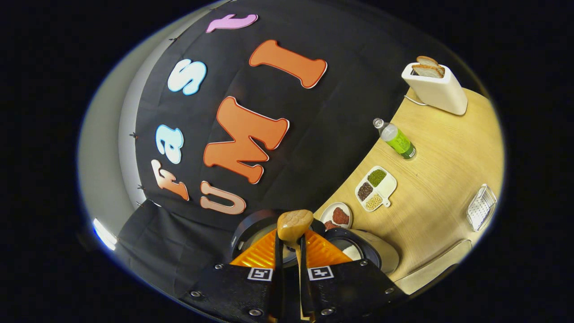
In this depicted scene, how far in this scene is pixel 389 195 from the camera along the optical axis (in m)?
0.39

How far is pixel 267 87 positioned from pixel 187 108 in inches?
15.83

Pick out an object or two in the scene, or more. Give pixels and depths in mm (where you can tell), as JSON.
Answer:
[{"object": "smooth wooden spoon", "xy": [294, 224], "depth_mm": 110}, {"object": "open rice cooker", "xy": [363, 250]}, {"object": "pale wood-grain counter", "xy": [444, 179]}]

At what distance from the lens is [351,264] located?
63mm

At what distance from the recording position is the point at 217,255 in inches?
28.76

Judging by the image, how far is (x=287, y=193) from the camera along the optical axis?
2.458ft

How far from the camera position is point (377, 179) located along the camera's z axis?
1.528 ft

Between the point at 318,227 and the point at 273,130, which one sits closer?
the point at 318,227

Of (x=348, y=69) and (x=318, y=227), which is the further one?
(x=348, y=69)

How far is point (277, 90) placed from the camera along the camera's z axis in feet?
1.59

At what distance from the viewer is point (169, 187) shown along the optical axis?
73.9 centimetres

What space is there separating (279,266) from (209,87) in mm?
686

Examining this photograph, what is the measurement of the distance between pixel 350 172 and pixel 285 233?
654 millimetres

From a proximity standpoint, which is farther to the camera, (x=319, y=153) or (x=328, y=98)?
(x=319, y=153)

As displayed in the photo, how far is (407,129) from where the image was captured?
0.41 m

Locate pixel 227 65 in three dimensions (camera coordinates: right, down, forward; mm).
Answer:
(-255, -467, 410)

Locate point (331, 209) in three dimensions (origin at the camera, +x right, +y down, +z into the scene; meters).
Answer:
(0.207, 0.250, 0.650)

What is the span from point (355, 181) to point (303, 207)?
35.7 cm
